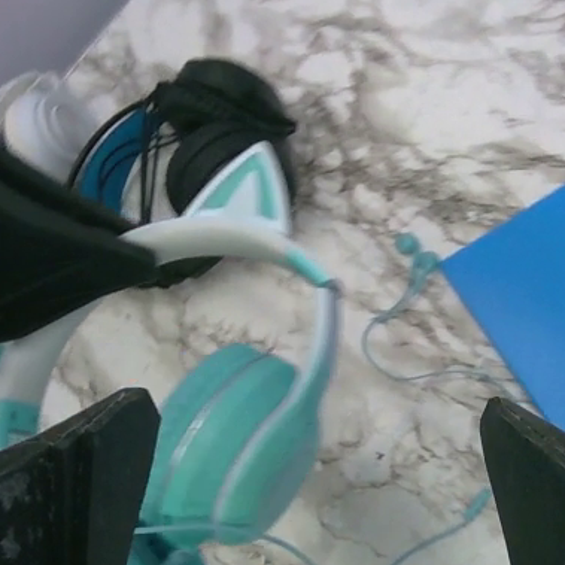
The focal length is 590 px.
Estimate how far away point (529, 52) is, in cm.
47.6
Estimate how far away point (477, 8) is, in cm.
50.2
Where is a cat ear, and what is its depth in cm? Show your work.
Position in the image: (248, 190)
Edges: (237, 218), (251, 146)
Span in pixels = √((251 − 237)² + (218 − 146)²) = 73 px
True span ≈ 3.6 cm
Distance from the camera = focal length × true span ÷ span in pixels = 590 × 3.6 ÷ 73 = 29.1 cm
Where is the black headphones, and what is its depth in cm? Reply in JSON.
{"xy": [218, 108], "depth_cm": 43.2}
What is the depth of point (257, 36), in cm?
56.4
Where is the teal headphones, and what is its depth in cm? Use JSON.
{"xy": [237, 439], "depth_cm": 21.9}
